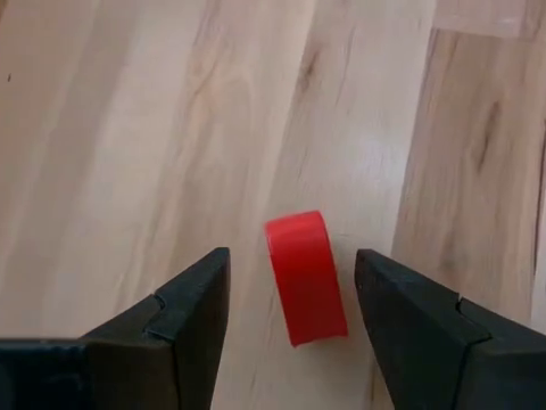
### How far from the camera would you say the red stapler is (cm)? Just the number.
10.3

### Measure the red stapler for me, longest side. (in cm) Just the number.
3.7

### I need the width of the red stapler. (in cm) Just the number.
1.7

